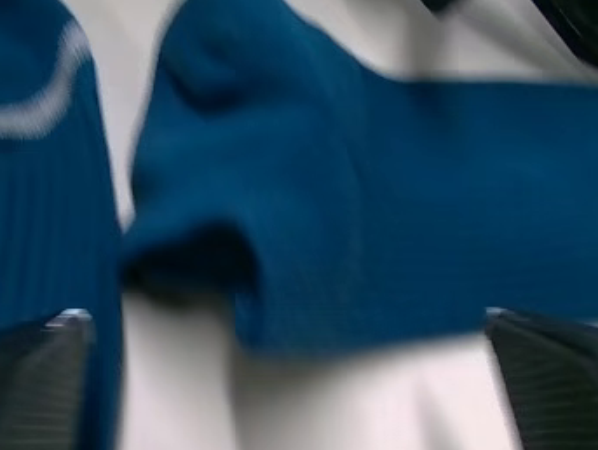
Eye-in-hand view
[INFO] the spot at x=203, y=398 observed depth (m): 0.125
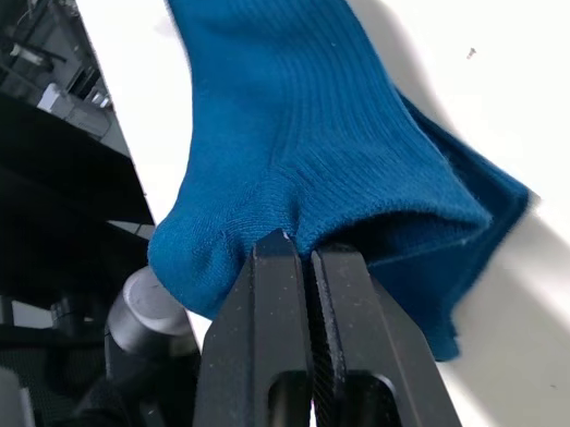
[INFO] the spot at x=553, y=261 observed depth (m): 0.130
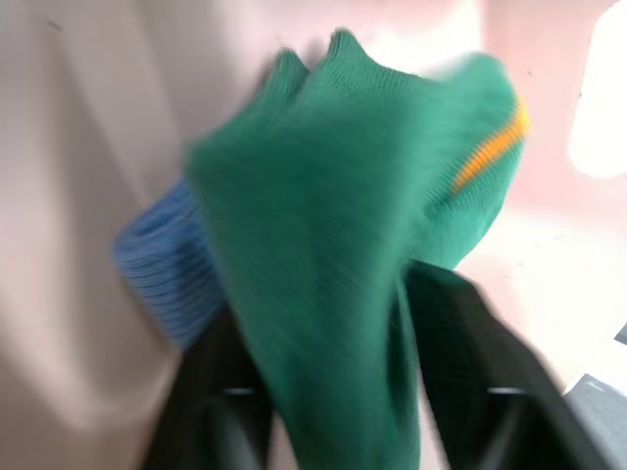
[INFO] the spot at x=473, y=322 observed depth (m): 0.066
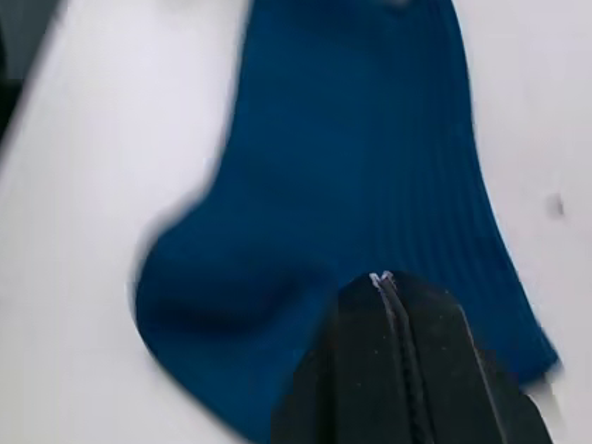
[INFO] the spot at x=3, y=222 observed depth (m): 0.145
